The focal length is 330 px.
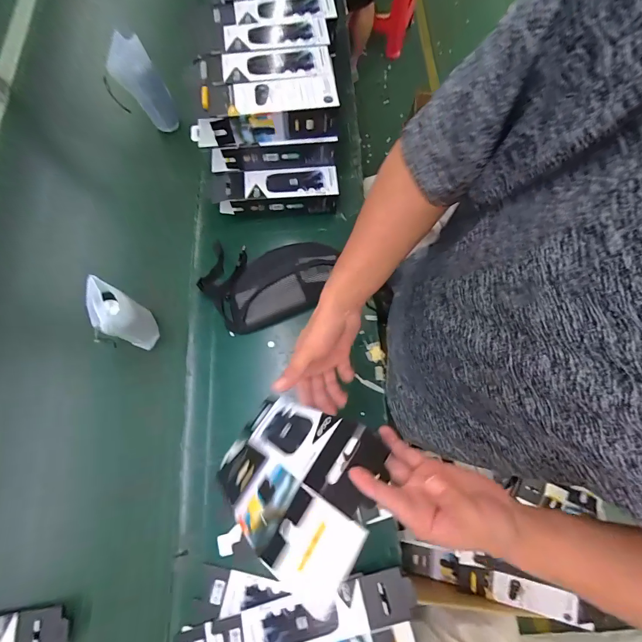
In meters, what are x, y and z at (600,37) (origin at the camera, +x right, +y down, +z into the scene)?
(0.168, -0.170, 0.200)

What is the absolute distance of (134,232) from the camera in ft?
3.917

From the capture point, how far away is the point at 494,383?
0.315m

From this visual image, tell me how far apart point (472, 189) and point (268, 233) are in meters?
0.537

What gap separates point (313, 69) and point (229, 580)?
0.940m

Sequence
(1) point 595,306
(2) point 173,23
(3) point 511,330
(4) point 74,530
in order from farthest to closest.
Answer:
(2) point 173,23
(4) point 74,530
(3) point 511,330
(1) point 595,306

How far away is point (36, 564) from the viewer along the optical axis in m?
0.580

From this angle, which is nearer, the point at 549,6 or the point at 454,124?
the point at 549,6

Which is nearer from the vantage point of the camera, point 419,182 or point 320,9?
point 419,182

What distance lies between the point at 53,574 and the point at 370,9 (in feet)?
7.985

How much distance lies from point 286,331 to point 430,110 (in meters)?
0.484

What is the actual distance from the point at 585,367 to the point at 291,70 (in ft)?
2.248

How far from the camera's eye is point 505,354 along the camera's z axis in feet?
0.974

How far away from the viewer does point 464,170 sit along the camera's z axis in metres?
0.318

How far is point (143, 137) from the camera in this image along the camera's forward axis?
923mm

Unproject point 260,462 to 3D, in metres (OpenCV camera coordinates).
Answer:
(-0.076, 0.177, 0.417)

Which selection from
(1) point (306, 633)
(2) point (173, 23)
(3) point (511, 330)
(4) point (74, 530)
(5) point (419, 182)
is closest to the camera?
(3) point (511, 330)

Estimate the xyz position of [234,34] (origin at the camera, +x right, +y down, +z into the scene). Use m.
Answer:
(-0.178, -0.587, 0.684)

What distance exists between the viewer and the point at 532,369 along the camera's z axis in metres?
0.269

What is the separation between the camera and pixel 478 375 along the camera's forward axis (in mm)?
335

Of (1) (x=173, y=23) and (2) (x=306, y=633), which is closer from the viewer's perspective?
(2) (x=306, y=633)

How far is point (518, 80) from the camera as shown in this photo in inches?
9.98

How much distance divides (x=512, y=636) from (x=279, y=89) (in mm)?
1660
